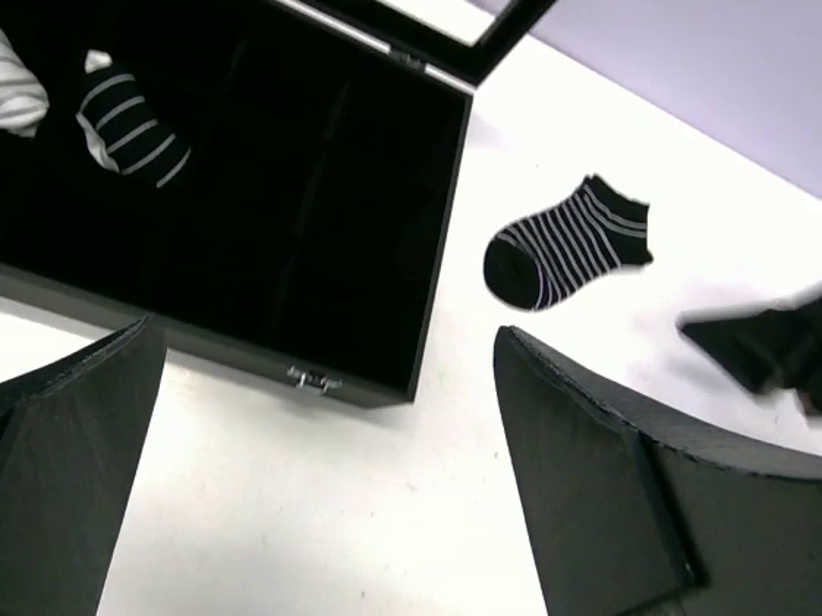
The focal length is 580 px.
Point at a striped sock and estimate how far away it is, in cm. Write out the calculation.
Position in the image: (126, 140)
Edge pixels: (85, 82), (166, 184)
Apparent size = √((166 - 85)² + (184 - 82)²) = 130 px
Actual size ≈ 7.9 cm
Distance from the camera = focal length · actual size / apparent size = 580 · 7.9 / 130 = 35.2 cm
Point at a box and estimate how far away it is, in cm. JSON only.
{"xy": [286, 260], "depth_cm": 40.8}
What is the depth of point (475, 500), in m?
0.429
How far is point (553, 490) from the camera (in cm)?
10.7
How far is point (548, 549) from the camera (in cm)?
10.9
